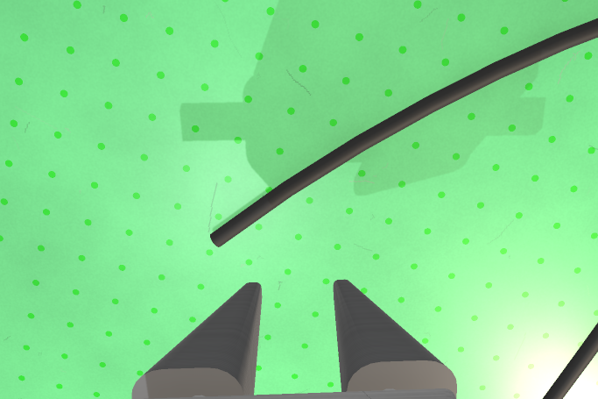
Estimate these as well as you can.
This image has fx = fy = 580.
**Operator question: how far should I jog the arm left/right and up/down to center on the spot at [511, 305]? (in centimetres)**
7.5 right; 3.1 down

**Is the spot at [455, 3] left or right of the gripper, and by how much? (in centimetres)**
4.7 right

**What vertical jog, in the end effector's frame, puts the fingertips in line with the spot at [455, 3]? (in centimetres)**
7.3 up

**fingertips to the spot at [455, 3], forward component along the gripper's axis only? (in centimetres) Leave out the unit.**
3.9

